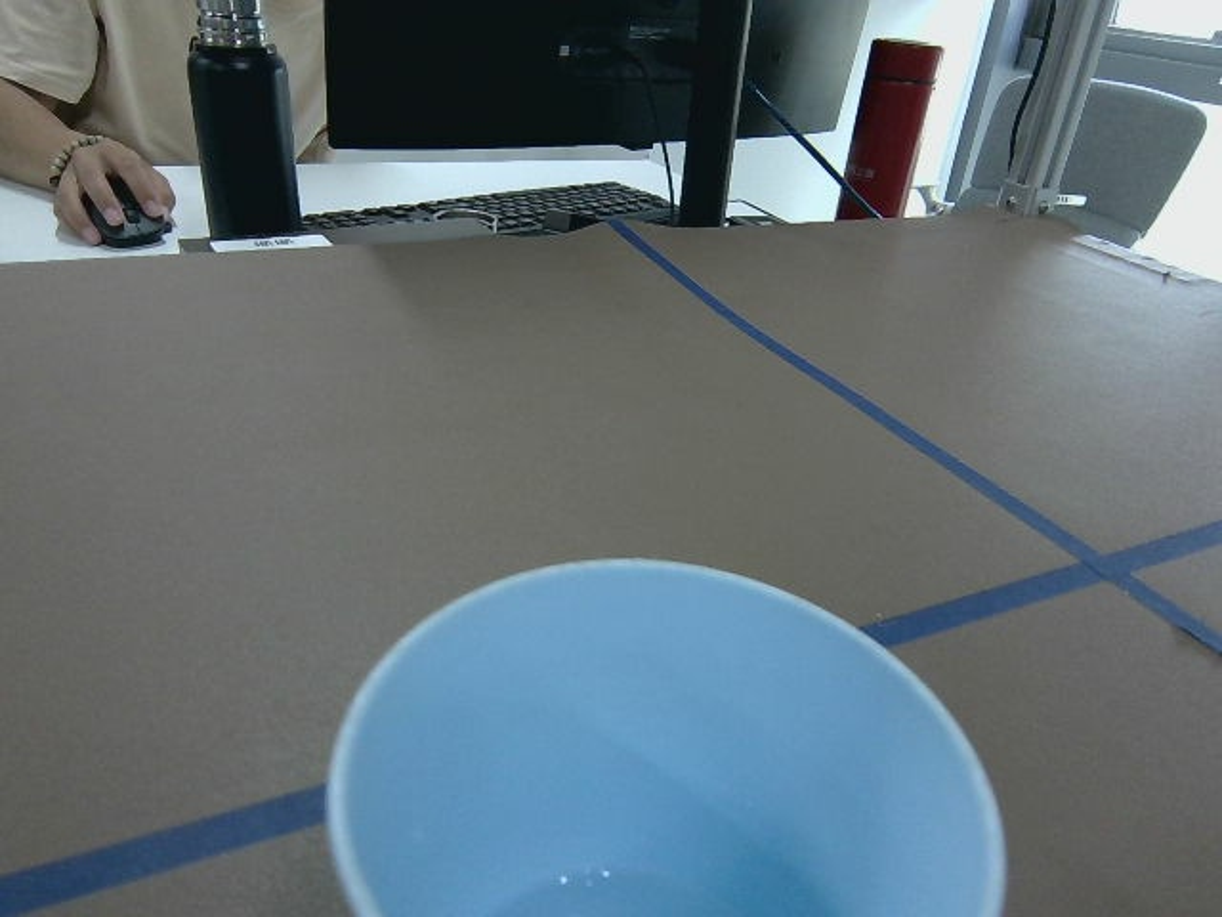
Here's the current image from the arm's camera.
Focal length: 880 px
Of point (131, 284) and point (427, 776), point (427, 776) is higher.
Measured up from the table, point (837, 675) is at 67 millimeters.
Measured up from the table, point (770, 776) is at 42 millimeters.
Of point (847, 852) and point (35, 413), point (847, 852) is higher.
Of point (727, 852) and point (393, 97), point (727, 852) is lower.
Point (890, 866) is 50 millimeters above the table.
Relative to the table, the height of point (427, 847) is 41 millimeters.
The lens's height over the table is 167 millimeters.
